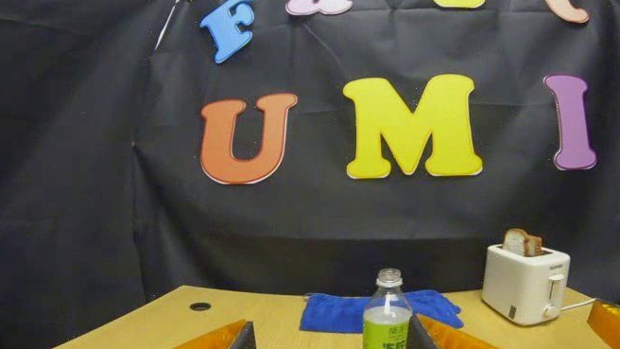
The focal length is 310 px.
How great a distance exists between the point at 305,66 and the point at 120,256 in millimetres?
832

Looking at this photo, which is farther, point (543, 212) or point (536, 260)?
point (543, 212)

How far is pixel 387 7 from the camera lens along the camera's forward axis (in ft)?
2.541

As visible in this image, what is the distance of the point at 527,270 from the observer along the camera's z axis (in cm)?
39.9

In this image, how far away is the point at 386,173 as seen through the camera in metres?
0.684

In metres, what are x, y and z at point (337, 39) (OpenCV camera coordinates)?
(0.075, -0.454, 0.807)

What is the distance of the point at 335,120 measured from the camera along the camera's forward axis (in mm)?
755

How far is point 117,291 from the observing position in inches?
27.51

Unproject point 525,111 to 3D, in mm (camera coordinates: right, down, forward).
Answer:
(532, -197, 604)

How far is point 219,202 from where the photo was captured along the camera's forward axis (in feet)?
2.554

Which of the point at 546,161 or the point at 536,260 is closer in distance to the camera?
the point at 536,260

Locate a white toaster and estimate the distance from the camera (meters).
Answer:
(525, 284), 0.398 meters

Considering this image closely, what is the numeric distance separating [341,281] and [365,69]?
62.0cm

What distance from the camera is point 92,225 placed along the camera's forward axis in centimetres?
68.3

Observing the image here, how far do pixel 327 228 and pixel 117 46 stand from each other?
99.4 cm

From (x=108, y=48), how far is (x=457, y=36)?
1104mm

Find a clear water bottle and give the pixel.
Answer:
[386, 336]

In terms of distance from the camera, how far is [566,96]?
56.8cm
